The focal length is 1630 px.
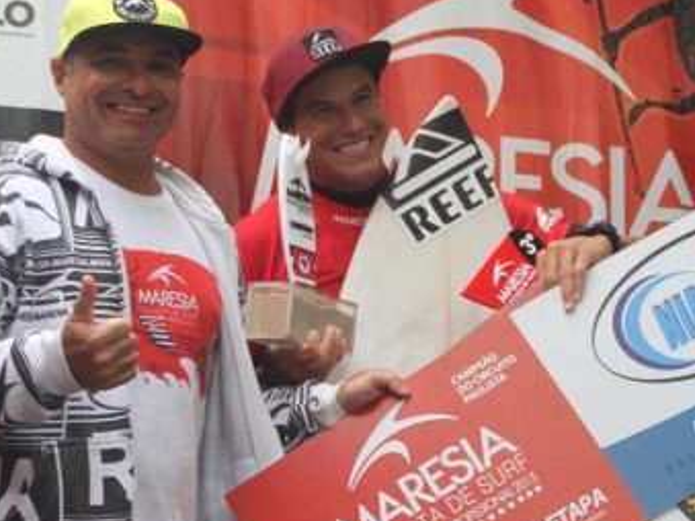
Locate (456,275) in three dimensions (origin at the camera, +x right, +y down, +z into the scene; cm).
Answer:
(20, 3, 297)

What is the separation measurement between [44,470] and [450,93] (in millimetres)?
1481

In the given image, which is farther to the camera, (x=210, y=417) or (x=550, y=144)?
(x=550, y=144)

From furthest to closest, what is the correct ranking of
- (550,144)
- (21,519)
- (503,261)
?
1. (550,144)
2. (503,261)
3. (21,519)

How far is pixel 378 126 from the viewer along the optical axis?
9.93 ft

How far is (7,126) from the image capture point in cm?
320

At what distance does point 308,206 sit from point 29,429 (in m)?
0.79

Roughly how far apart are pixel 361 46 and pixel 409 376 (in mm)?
682

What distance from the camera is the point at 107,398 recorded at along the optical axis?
2336mm

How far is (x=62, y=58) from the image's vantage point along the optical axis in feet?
8.50

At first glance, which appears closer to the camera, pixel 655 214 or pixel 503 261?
pixel 503 261

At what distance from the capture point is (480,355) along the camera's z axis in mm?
2469

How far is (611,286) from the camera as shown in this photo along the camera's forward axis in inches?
95.2

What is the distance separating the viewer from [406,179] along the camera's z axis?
119 inches

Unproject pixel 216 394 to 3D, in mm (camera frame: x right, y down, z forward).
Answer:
(-206, 210, 2573)

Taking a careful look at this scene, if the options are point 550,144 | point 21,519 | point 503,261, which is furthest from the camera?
point 550,144

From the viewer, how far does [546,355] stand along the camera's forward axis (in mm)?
2429

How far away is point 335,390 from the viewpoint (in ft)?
8.63

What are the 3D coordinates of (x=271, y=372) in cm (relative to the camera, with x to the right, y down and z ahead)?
(-13, 19, 274)

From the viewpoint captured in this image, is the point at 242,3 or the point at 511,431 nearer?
the point at 511,431

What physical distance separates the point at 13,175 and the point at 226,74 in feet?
3.20

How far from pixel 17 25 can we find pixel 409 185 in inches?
33.7
